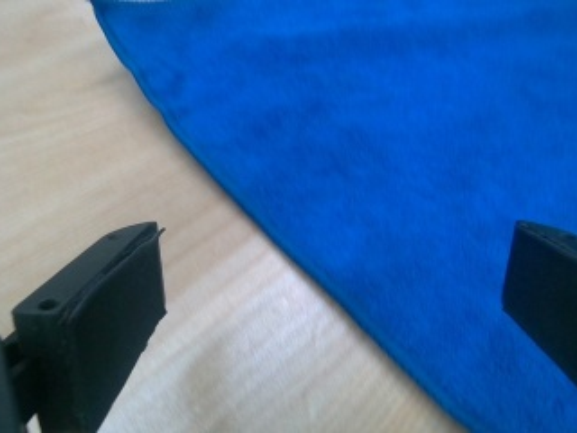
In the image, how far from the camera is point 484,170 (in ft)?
0.56

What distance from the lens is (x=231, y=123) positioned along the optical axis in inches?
7.08

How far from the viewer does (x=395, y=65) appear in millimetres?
204

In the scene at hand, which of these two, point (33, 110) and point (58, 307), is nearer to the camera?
point (58, 307)

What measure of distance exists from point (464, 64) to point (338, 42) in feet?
0.22

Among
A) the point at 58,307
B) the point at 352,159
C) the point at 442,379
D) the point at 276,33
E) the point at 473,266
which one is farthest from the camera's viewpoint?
the point at 276,33

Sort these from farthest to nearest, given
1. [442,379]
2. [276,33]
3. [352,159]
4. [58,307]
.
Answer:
1. [276,33]
2. [352,159]
3. [442,379]
4. [58,307]

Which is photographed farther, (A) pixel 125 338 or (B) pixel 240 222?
(B) pixel 240 222

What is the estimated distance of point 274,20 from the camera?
22.0 centimetres

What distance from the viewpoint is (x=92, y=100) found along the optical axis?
0.19m

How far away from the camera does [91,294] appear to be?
0.213 ft

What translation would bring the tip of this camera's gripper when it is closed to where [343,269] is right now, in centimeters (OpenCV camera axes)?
(1.0, 1.2, 3.1)

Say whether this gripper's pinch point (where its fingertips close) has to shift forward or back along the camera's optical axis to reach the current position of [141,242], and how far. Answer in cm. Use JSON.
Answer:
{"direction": "back", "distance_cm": 2.9}

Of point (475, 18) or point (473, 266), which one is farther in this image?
point (475, 18)

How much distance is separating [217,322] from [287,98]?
111 mm

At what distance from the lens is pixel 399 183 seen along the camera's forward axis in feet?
0.54

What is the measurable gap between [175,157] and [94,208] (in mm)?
39

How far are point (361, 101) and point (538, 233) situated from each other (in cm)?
12.1

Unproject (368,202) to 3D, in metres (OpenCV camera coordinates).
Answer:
(0.033, -0.005, 0.160)

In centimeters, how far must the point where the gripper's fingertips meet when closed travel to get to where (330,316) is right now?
3.7

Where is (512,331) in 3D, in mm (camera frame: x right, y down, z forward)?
(77, 40, 134)

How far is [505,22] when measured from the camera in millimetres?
229

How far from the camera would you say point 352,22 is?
0.730 ft

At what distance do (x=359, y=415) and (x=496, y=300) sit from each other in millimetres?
64

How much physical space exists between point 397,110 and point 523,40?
0.332 ft

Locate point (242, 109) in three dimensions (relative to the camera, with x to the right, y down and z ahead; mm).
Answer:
(-22, -51, 185)

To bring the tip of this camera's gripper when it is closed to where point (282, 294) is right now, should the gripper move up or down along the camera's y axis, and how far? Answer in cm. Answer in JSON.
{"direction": "down", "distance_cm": 2.1}
